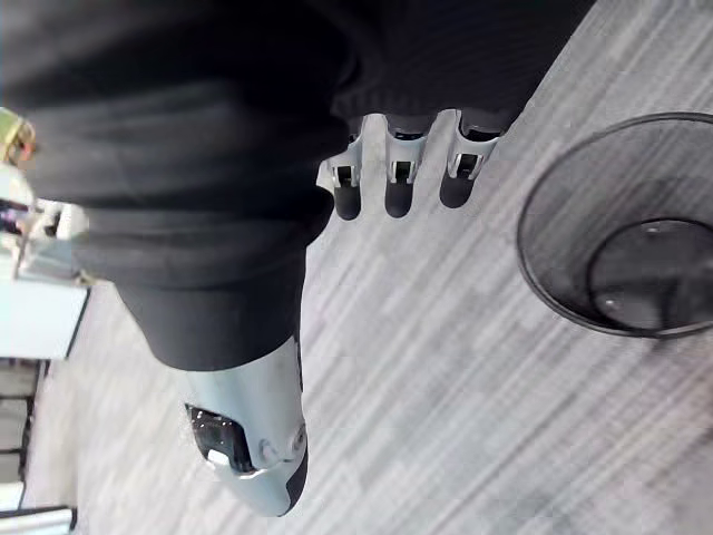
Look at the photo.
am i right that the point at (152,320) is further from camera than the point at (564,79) no
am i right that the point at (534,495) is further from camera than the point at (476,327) no
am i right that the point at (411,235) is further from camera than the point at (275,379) yes
